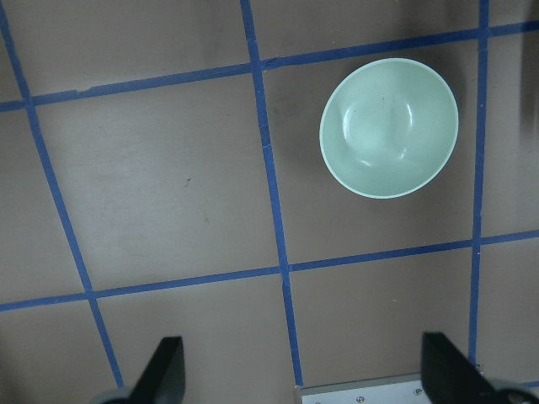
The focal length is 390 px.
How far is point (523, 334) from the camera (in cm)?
52.6
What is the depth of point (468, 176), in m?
0.452
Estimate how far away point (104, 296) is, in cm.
48.9
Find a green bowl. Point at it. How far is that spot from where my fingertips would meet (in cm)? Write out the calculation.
Where the fingertips would meet: pixel (300, 344), depth ≈ 16.0 cm
Green bowl: pixel (390, 122), depth ≈ 42.3 cm
Forward = object depth − fingertip depth = 42.3 − 16.0 = 26.3 cm
Right of the fingertips ≈ 11.7 cm
Down from the fingertips ≈ -14.6 cm
Straight-line distance = √(forward² + right² + down²) = √(26.3² + 11.7² + (-14.6)²) = 32.3 cm
